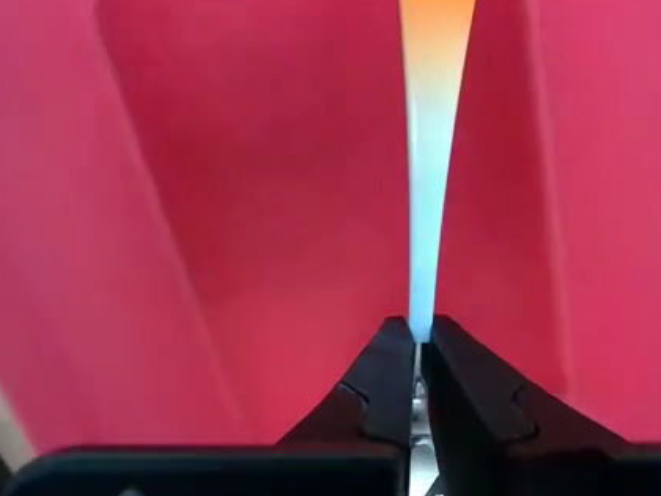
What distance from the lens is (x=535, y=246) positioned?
0.142 m

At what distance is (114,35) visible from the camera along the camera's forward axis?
0.441 feet

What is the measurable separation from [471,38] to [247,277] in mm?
90

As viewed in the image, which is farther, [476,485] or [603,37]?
[603,37]

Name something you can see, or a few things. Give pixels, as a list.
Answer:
- orange handle [435,14]

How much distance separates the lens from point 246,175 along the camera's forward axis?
0.472 ft

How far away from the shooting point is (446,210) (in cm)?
14.1

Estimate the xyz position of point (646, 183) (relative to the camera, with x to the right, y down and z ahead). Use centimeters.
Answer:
(8.6, -1.8, 13.2)

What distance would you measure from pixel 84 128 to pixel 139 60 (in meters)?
0.025

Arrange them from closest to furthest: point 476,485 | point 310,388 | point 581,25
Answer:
point 476,485, point 581,25, point 310,388

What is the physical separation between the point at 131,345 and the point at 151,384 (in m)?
0.015

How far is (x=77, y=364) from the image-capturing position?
17.2 centimetres

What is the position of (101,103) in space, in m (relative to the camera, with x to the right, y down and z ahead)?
(-0.060, -0.038, 0.141)

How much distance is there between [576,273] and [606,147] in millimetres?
37

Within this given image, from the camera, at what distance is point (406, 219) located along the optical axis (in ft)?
0.472

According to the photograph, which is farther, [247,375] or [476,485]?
[247,375]

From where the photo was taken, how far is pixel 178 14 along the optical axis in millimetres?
131

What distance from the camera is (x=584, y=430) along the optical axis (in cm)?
5.8
